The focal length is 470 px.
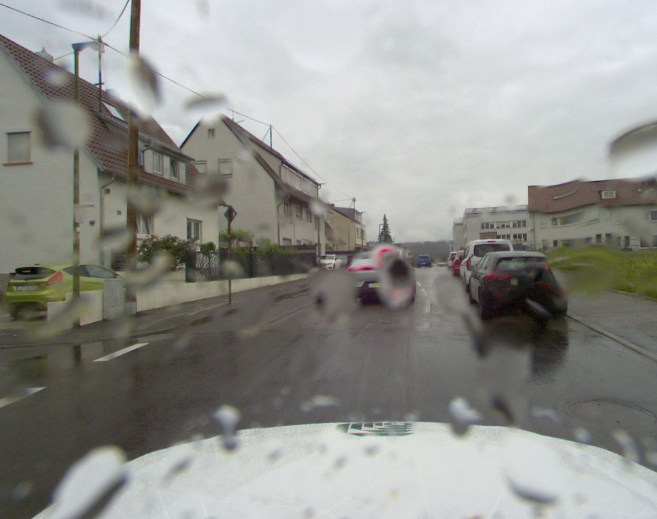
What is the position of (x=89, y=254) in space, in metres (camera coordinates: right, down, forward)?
(-8.46, -0.20, 17.65)

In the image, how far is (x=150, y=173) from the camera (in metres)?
20.7

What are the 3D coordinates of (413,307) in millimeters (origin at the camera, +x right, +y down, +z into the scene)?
(2259, 1229, 12184)

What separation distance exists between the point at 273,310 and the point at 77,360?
4.83m

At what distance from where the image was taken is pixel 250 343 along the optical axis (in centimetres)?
814

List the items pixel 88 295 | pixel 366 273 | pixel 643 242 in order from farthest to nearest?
pixel 643 242 > pixel 366 273 > pixel 88 295

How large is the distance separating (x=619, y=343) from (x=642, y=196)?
62023 mm

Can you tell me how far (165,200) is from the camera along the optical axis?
2195 centimetres

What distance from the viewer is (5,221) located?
59.9ft

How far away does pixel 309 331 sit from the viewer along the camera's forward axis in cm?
903

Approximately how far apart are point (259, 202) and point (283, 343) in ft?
92.7

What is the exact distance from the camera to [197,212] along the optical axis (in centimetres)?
2481

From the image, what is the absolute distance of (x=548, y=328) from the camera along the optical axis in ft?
29.1

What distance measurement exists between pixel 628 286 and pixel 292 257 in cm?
1724

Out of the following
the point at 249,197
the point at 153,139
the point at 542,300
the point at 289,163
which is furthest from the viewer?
the point at 289,163

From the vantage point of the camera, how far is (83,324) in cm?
1115

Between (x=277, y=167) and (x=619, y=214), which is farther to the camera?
(x=619, y=214)

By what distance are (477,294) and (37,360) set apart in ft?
35.8

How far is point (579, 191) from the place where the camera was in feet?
202

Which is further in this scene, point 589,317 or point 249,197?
point 249,197

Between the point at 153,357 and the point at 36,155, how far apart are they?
9.63 meters

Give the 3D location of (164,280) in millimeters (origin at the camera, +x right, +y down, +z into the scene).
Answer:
(-5675, 698, 17066)

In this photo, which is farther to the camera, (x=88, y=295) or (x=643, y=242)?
(x=643, y=242)
